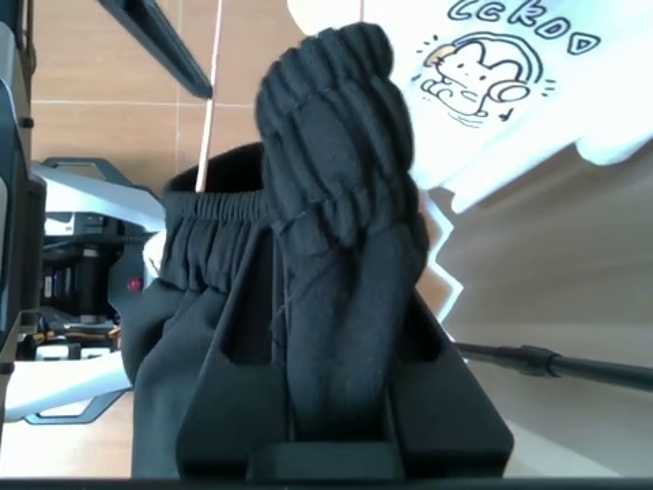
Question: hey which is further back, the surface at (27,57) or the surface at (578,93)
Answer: The surface at (578,93).

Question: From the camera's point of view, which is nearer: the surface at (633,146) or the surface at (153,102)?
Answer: The surface at (633,146).

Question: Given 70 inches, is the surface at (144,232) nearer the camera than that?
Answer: Yes.

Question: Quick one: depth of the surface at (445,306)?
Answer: 52.9 inches.

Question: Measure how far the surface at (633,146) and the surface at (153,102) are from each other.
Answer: 43.2 inches.

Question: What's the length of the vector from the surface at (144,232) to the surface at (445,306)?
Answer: 34.6 inches.

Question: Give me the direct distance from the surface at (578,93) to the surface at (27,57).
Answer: 28.3 inches.

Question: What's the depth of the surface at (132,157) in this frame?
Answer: 45.7 inches.

